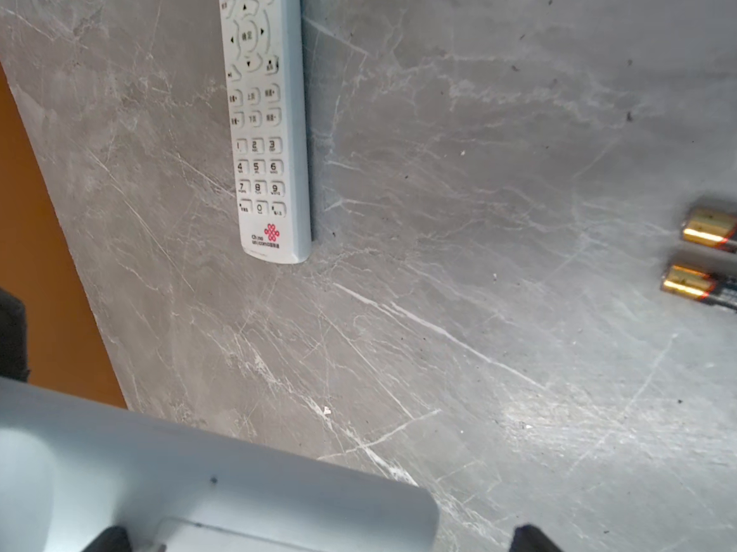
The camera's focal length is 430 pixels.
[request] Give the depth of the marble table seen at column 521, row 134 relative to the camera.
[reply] Around 7.0 in.
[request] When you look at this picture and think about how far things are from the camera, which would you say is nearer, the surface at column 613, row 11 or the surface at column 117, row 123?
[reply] The surface at column 613, row 11.
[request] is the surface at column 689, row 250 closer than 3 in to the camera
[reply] No.
